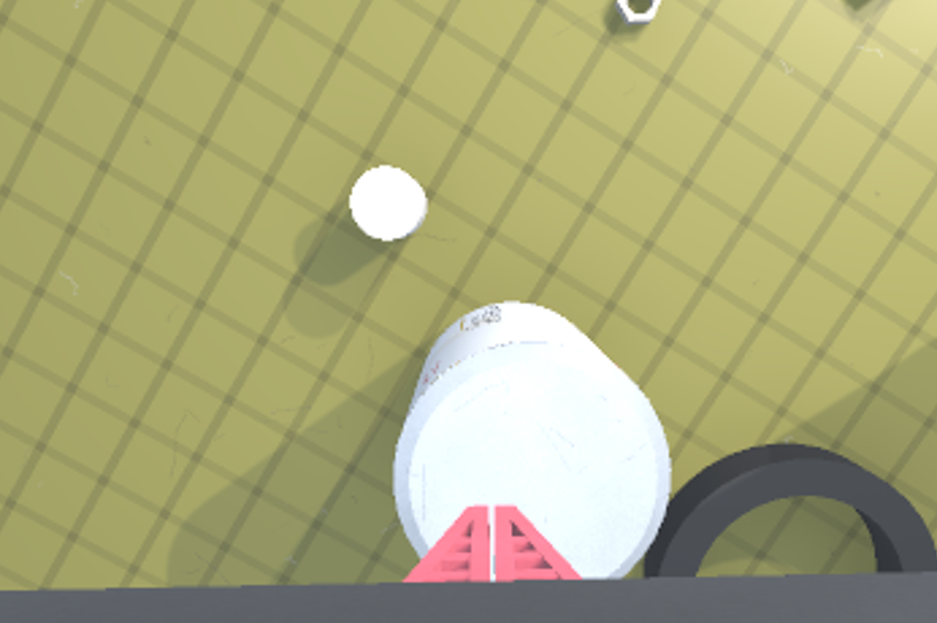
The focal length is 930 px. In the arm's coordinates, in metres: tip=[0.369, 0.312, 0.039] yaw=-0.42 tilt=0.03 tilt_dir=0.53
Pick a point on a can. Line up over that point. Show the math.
Can: at (532, 440)
Going straight down, the gripper lands at: (487, 464)
Offset right in the picture ≈ 0.010 m
Offset up in the picture ≈ 0.005 m
Picture right, in the arm's axes = (cos(yaw), sin(yaw)) = (cos(-0.42), sin(-0.42)) = (0.913, -0.408)
Picture up, in the arm's axes = (-sin(yaw), cos(yaw)) = (0.408, 0.913)
Move = offset right × picture right + offset up × picture up = 0.010 × (0.913, -0.408) + 0.005 × (0.408, 0.913) = (0.011, 0.000) m
New position = tip + move = (0.369, 0.312) + (0.011, 0.000) = (0.380, 0.312) m
Distance to move = √(0.011² + 0.000²) = 0.011 m
Already lined up (within 0.02 m)? 0.011 < 0.02, so yes
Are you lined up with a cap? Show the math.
Cap: at (388, 204)
Going straight down, the gripper lands at: (487, 464)
Offset right in the picture ≈ -0.028 m
Offset up in the picture ≈ 0.061 m
Picture right, in the arm's axes = (cos(yaw), sin(yaw)) = (cos(-0.42), sin(-0.42)) = (0.913, -0.408)
Picture up, in the arm's axes = (-sin(yaw), cos(yaw)) = (0.408, 0.913)
Move = offset right × picture right + offset up × picture up = -0.028 × (0.913, -0.408) + 0.061 × (0.408, 0.913) = (-0.001, 0.067) m
New position = tip + move = (0.369, 0.312) + (-0.001, 0.067) = (0.368, 0.379) m
Distance to move = √((-0.001)² + 0.067²) = 0.067 m
Lined up (within 0.02 m)? 0.067 ≥ 0.02, so no
